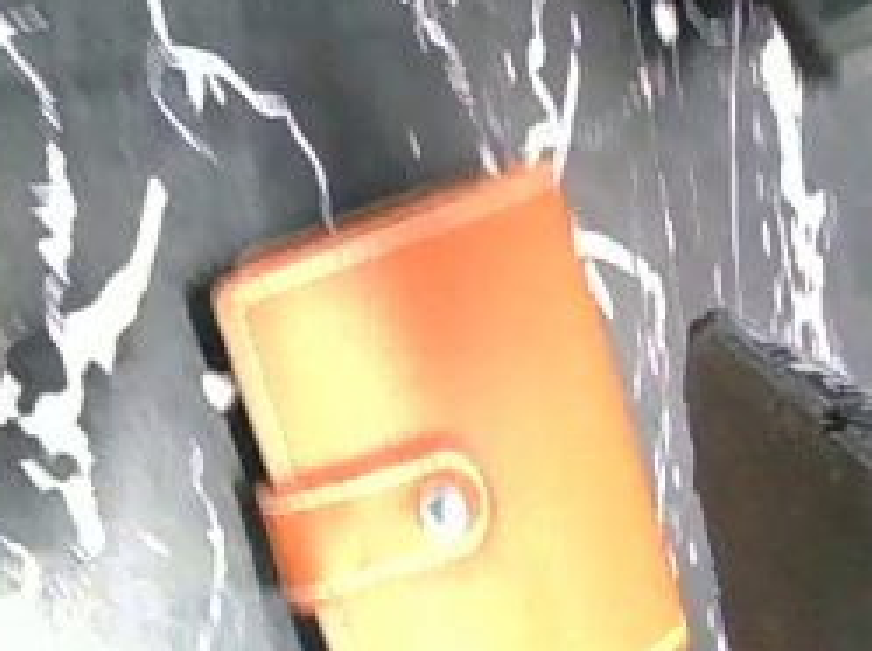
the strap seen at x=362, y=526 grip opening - 2.0 cm
